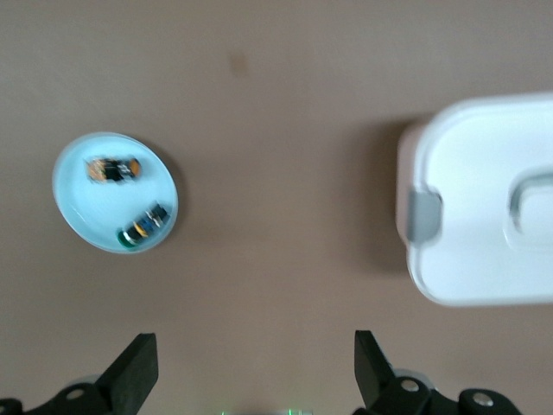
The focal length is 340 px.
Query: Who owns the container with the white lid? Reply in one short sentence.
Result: I can't tell who owns it from what I see.
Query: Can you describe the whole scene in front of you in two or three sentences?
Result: I'm looking down at a plain brownish surface with a round light blue plate on the left holding two small dark cylindrical items. On the right is a white-lidded container with a grey latch and a handle, partly cut off by the edge of my view. Two black gripper fingers show at the bottom.
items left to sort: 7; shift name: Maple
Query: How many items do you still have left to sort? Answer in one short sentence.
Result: I have 7 items left to sort.
Query: Of the two, the point located at (114,169) and point (157,401), which is closest to the camera?
Result: From the camera's viewpoint, the closer of the point located at (114,169) and point (157,401) is the point located at (114,169).
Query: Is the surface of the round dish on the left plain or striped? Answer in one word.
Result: Plain
Query: how far apart the point located at (114,169) and the plate located at (87,217)
Result: In the real scene, the point located at (114,169) and the plate located at (87,217) are separated by 11.2 centimetres, point to point.
Query: Distance of the plate located at (87,217) from the lens?
Result: The distance between the lens and the plate located at (87,217) is 53.9 centimetres.
